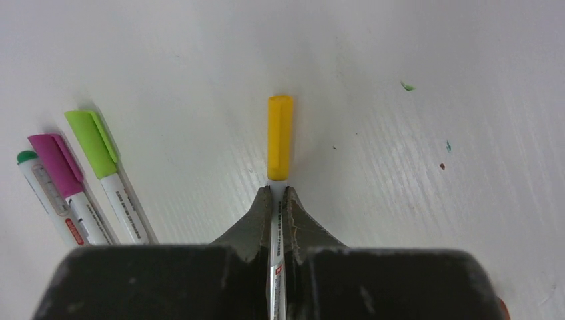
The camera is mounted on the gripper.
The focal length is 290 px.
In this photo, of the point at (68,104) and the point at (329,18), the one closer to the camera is the point at (329,18).
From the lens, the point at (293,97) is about 14.5 cm away.
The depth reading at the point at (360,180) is 14.6 cm.
